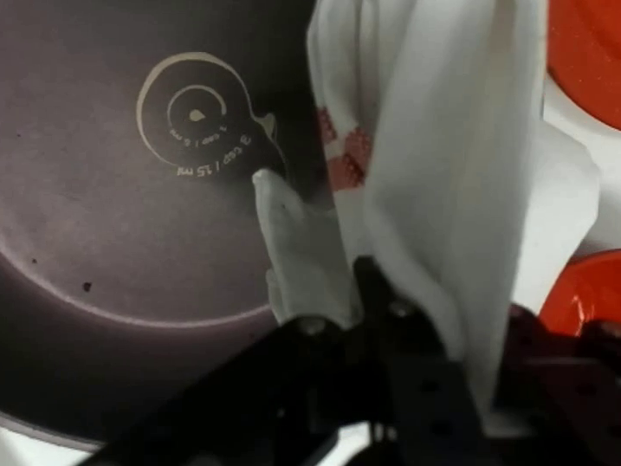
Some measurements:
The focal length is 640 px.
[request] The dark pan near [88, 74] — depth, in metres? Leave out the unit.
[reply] 0.286
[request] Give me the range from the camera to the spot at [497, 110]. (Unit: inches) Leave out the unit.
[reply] 5.6
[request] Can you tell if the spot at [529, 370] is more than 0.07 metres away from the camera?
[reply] Yes
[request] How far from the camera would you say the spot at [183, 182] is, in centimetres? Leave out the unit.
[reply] 31.6
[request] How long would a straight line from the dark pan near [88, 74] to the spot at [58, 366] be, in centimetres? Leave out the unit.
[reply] 14.1
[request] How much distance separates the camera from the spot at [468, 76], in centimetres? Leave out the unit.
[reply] 14.3
